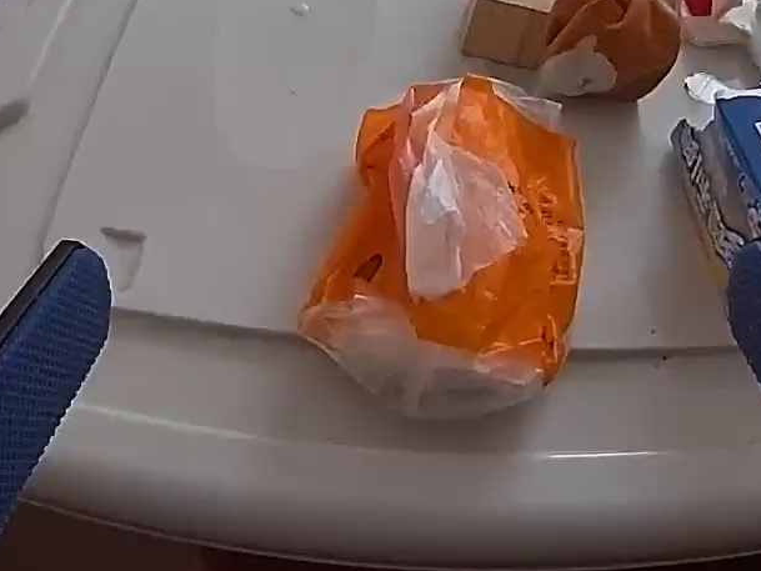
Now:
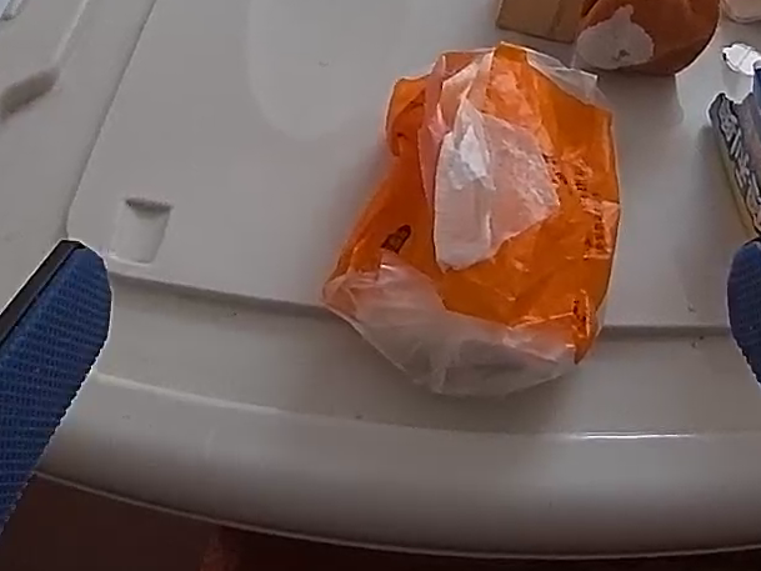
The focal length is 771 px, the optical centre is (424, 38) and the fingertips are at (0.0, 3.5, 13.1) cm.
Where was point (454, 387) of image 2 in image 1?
[427, 411]
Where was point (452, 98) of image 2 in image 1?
[421, 130]
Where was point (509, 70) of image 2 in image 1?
[475, 101]
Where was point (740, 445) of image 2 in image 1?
[711, 460]
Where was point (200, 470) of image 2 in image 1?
[180, 493]
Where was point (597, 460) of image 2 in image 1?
[570, 477]
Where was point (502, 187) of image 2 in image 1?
[471, 220]
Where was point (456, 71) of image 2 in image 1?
[424, 103]
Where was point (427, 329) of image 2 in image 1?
[400, 356]
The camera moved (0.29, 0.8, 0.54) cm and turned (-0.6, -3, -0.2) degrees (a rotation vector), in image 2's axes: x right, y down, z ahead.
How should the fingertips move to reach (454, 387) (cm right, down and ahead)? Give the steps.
Same point in image 1: (427, 411)
Lens distortion: too large to triangulate
Depth by eye ≈ 19.3 cm
Right of the camera ≈ 0.8 cm
Down from the camera ≈ 9.5 cm
Offset = (right, down, depth) − fingertips = (0.8, 9.5, 19.3) − (0.0, 3.5, 13.1) = (0.8, 6.0, 6.2) cm
Between the fingers? no
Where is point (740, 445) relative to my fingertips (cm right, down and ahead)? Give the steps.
Same point in image 1: (711, 460)
Lens distortion: too large to triangulate
Depth by eye ≈ 18.9 cm
Right of the camera ≈ 9.3 cm
Down from the camera ≈ 11.9 cm
Offset = (right, down, depth) − fingertips = (9.3, 11.9, 18.9) − (0.0, 3.5, 13.1) = (9.3, 8.4, 5.8) cm
Between the fingers? no
